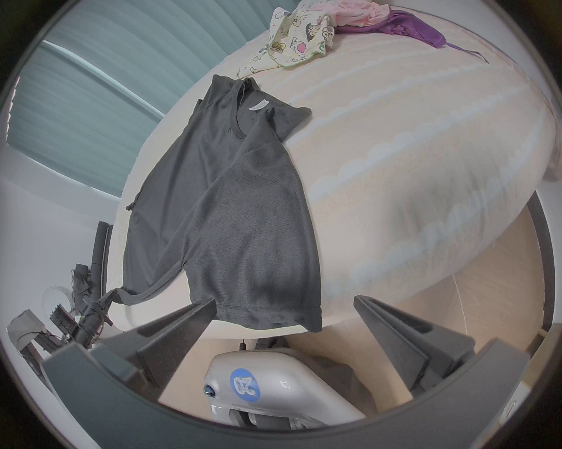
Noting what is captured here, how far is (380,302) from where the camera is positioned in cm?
7.2

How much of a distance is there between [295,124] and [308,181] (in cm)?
8.2

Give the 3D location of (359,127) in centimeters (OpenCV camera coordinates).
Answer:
(7.9, -9.6, 12.5)

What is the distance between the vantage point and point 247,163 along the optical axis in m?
0.15

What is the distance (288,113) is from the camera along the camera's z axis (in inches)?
6.69

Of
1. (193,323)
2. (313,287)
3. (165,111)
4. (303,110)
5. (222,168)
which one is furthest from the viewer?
(165,111)

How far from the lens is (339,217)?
116 mm

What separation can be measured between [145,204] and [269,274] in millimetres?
447

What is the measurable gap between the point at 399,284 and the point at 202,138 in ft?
1.20

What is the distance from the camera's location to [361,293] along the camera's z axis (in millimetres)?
102

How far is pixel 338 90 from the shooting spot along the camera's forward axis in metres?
0.15

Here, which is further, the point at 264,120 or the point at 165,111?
the point at 165,111

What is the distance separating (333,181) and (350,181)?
0.58 inches

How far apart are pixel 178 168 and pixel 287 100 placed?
0.835ft

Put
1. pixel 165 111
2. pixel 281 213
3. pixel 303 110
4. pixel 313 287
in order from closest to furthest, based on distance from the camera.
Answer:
pixel 313 287 < pixel 281 213 < pixel 303 110 < pixel 165 111

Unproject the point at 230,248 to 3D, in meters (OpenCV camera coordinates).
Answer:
(-0.048, 0.024, 0.143)

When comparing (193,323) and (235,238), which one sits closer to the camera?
(193,323)

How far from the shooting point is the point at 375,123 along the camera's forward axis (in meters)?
0.12

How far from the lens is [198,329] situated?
0.07 m

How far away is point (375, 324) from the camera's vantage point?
0.208 feet

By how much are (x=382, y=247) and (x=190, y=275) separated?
7.58 inches

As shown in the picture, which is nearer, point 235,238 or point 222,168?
point 235,238

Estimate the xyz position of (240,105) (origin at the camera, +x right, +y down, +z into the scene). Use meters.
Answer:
(-0.072, -0.215, 0.226)
